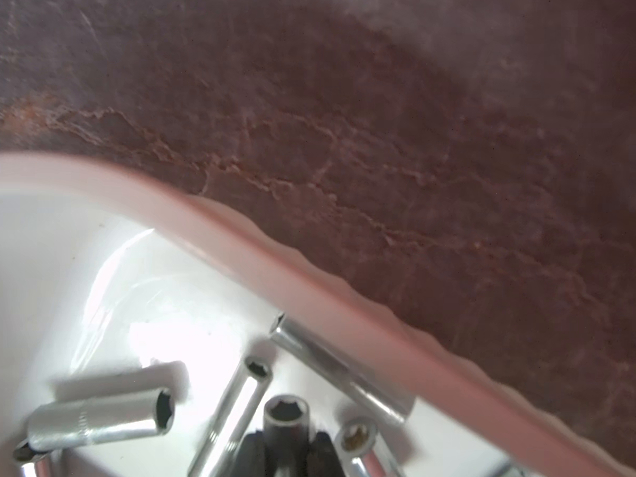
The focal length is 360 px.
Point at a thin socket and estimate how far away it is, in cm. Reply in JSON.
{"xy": [127, 416], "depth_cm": 11.8}
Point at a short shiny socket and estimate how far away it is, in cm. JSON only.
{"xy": [38, 469], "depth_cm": 12.9}
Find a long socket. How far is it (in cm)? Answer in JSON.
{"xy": [285, 414], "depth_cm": 8.9}
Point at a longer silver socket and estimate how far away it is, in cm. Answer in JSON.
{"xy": [253, 376], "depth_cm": 12.0}
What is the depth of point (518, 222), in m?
0.109
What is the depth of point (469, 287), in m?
0.115
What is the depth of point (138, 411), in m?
0.118
